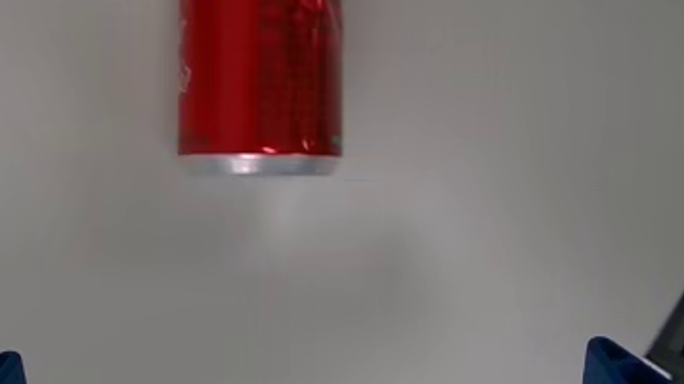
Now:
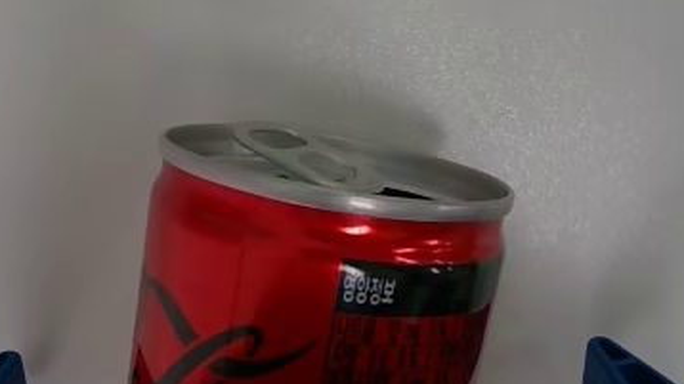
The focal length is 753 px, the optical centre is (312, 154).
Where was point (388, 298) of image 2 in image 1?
out of view
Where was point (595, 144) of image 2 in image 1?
out of view
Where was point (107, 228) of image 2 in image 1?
out of view
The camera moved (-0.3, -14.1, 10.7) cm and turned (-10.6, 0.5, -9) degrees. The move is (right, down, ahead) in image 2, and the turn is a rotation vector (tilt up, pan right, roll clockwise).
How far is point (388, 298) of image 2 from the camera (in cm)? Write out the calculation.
Same point in image 1: out of view, so can't triangulate
Estimated depth ≈ 8.8 cm
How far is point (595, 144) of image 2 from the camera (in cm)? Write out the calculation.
Same point in image 1: out of view, so can't triangulate
Estimated depth ≈ 13.6 cm
